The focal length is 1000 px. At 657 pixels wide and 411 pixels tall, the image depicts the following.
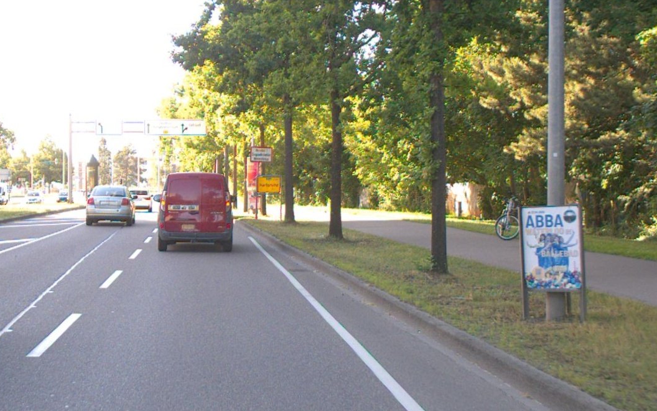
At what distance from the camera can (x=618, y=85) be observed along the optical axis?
2903 cm

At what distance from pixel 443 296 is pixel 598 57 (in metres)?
18.6

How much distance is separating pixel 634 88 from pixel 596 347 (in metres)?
20.1

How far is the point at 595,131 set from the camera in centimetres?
3654

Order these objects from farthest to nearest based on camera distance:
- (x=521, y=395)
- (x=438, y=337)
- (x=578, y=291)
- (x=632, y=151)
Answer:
(x=632, y=151), (x=578, y=291), (x=438, y=337), (x=521, y=395)

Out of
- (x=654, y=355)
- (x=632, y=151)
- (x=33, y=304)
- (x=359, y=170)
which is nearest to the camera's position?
(x=654, y=355)

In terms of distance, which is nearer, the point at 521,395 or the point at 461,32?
the point at 521,395

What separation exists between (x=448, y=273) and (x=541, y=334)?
628 centimetres

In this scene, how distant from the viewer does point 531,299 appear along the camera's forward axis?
12685 mm

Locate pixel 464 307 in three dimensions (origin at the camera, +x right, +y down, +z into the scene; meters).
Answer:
(1.54, 1.10, 11.69)

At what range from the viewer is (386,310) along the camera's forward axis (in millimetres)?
12653

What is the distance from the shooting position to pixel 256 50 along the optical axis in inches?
1306

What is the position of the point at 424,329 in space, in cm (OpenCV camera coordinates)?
(103, 128, 1107)

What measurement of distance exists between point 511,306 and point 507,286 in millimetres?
1956

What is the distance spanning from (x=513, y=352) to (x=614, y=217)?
3189cm

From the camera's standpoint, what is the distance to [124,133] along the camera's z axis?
7791cm

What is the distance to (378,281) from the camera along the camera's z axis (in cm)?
1444

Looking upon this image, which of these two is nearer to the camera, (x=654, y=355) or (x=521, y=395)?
(x=521, y=395)

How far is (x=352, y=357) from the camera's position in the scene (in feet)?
30.0

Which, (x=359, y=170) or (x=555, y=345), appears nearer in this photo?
(x=555, y=345)

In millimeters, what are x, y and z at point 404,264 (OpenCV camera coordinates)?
(1282, 974, 17481)

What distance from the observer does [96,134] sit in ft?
255

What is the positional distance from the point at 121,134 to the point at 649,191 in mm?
52239
